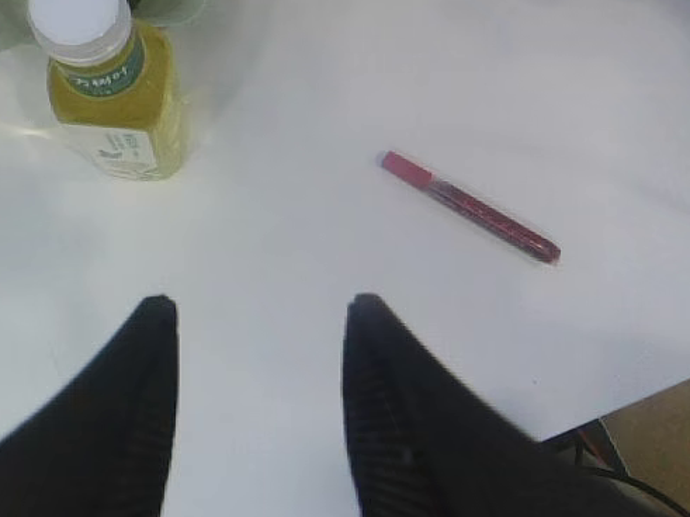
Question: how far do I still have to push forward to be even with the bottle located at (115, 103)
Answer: Around 22 centimetres to go.

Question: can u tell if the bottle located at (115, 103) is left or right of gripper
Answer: From what I can see, left.

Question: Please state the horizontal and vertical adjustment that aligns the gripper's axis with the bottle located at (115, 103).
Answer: Shift 7 centimetres left and 2 centimetres down.

